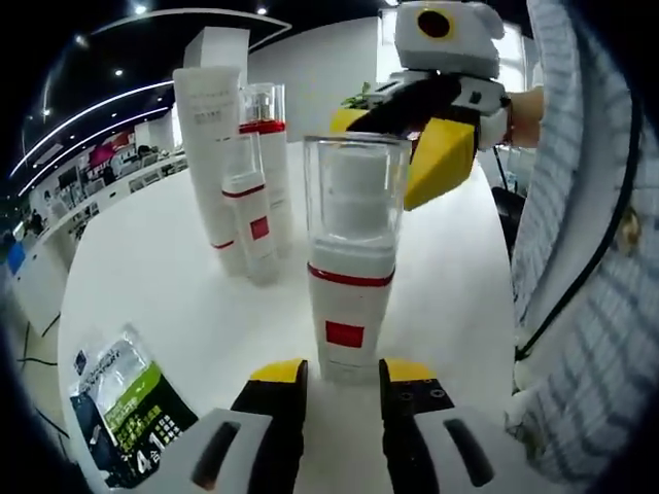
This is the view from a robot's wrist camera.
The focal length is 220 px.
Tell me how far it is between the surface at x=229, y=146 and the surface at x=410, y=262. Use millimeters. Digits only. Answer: 184
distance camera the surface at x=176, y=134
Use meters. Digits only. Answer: 3.033
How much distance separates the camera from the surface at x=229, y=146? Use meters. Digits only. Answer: 0.116
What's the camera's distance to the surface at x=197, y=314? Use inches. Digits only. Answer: 5.6
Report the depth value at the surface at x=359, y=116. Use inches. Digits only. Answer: 3.8
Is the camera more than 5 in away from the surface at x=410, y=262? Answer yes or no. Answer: Yes.
